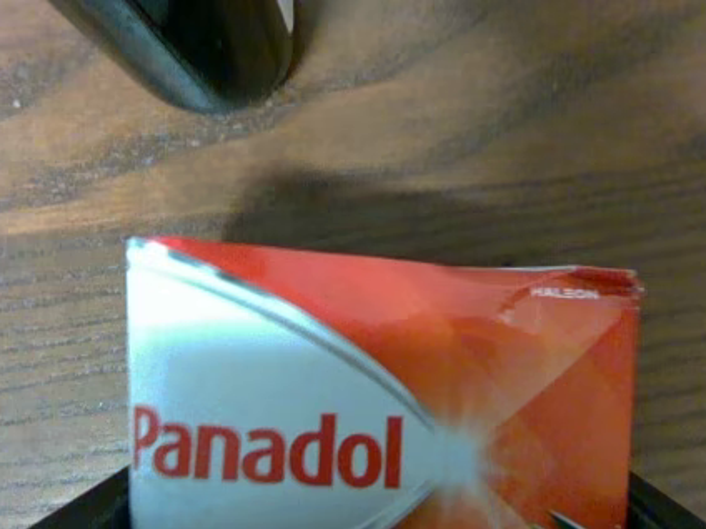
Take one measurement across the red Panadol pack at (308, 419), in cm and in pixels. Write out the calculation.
Real span ≈ 6.4 cm
Edge pixels: (130, 416), (630, 426)
Span in pixels = √((630 − 130)² + (426 − 416)²) = 500 px
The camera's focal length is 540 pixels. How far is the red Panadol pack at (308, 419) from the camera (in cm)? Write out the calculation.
Distance from the camera = focal length × real span ÷ span in pixels = 540 × 6.4 ÷ 500 = 6.9 cm
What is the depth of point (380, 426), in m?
0.07
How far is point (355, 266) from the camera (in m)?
0.07
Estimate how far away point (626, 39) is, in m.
0.10
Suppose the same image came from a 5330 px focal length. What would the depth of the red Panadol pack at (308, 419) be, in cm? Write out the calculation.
Distance from the camera = focal length × real span ÷ span in pixels = 5330 × 6.4 ÷ 500 = 68.2 cm
